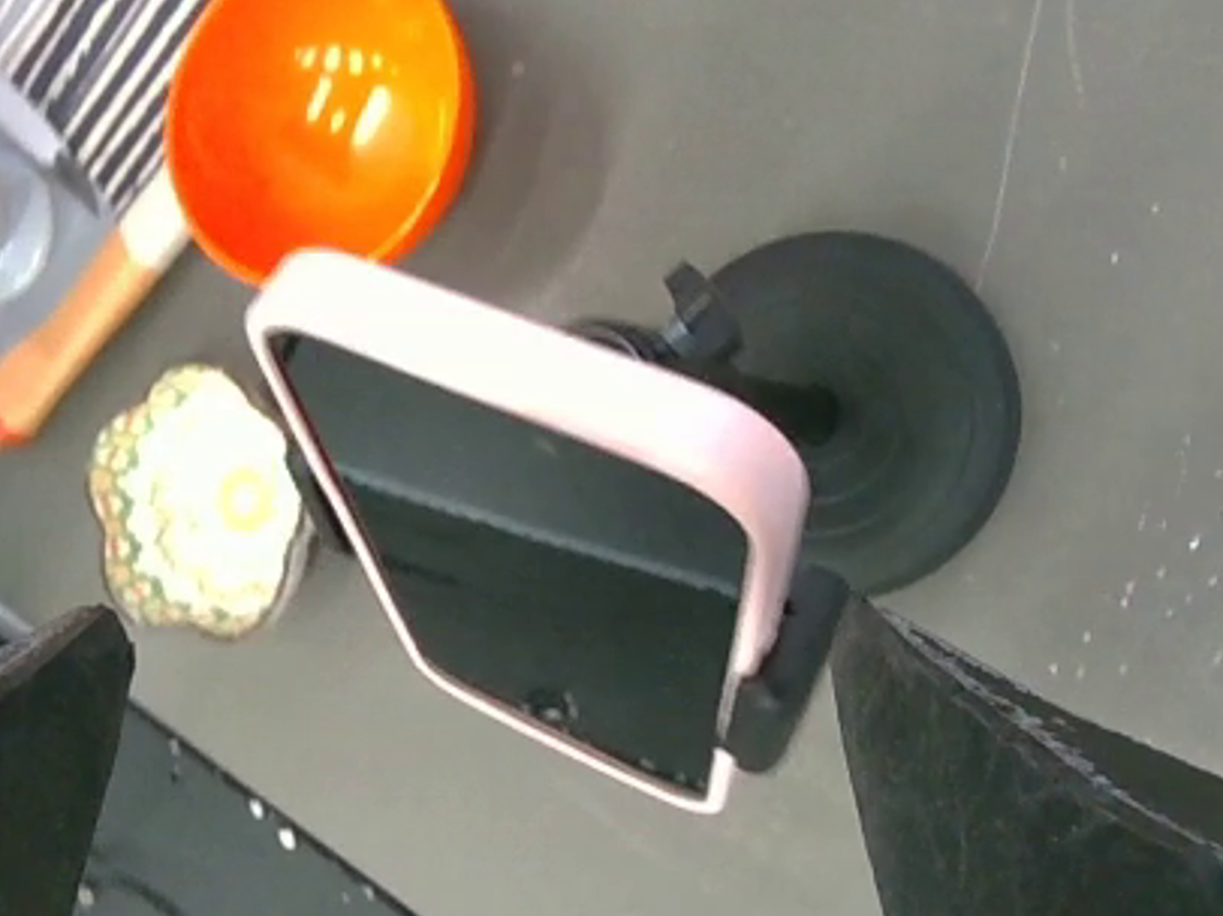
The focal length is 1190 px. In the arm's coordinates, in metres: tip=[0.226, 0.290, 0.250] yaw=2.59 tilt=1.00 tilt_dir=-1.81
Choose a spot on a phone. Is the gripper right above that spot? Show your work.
Phone: at (567, 519)
Where the gripper would land: (582, 612)
Offset right in the picture ≈ 0.006 m
Offset up in the picture ≈ 0.014 m
Picture right, in the arm's axes = (cos(yaw), sin(yaw)) = (cos(2.59), sin(2.59)) = (-0.852, 0.524)
Picture up, in the arm's axes = (-sin(yaw), cos(yaw)) = (-0.524, -0.852)
Move = offset right × picture right + offset up × picture up = 0.006 × (-0.852, 0.524) + 0.014 × (-0.524, -0.852) = (-0.012, -0.009) m
Goal = tip + move = (0.226, 0.290) + (-0.012, -0.009) = (0.214, 0.281) m
Length of the move = √((-0.012)² + (-0.009)²) = 0.015 m
Lined up (within 0.02 m)? 0.015 < 0.02, so yes
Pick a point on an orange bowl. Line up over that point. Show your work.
Orange bowl: at (320, 88)
Where the gripper would land: (582, 612)
Offset right in the picture ≈ -0.159 m
Offset up in the picture ≈ 0.164 m
Picture right, in the arm's axes = (cos(yaw), sin(yaw)) = (cos(2.59), sin(2.59)) = (-0.852, 0.524)
Picture up, in the arm's axes = (-sin(yaw), cos(yaw)) = (-0.524, -0.852)
Move = offset right × picture right + offset up × picture up = -0.159 × (-0.852, 0.524) + 0.164 × (-0.524, -0.852) = (0.050, -0.223) m
Goal = tip + move = (0.226, 0.290) + (0.050, -0.223) = (0.276, 0.067) m
Length of the move = √(0.050² + (-0.223)²) = 0.229 m
Lined up before the move (within 0.02 m)? 0.229 ≥ 0.02, so no
